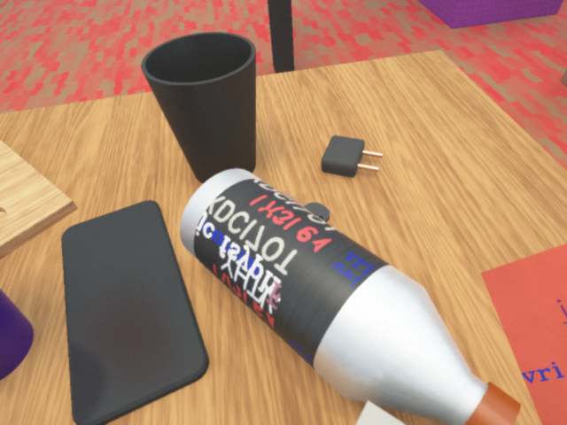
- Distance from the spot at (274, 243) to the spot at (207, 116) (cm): 11.7
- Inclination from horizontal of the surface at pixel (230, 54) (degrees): 83
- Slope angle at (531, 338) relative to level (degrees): 36
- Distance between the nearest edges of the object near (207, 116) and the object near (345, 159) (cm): 5.8
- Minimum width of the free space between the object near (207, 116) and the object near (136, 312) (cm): 4.1
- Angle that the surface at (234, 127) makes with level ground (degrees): 83
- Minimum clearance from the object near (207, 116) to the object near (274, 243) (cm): 4.3
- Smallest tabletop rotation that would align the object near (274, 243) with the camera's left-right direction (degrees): 45
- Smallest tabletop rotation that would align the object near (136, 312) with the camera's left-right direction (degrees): 65
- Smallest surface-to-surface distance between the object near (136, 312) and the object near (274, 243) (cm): 1.6
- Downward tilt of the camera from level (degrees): 47
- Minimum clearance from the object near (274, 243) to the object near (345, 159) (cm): 7.2
